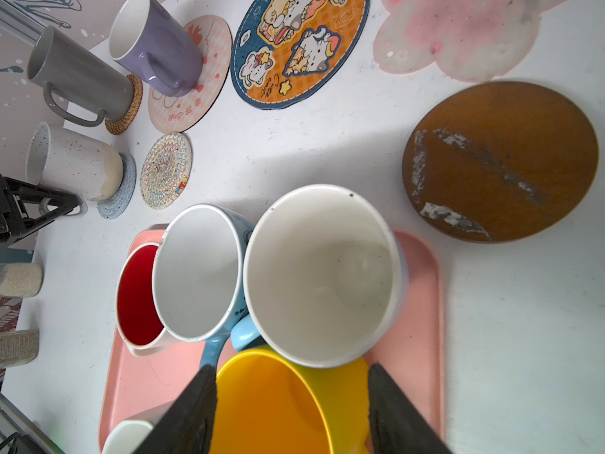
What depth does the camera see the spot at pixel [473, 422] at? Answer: 178 mm.
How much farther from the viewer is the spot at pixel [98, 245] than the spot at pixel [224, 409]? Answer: 265 mm.
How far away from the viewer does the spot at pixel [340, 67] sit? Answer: 271 mm.
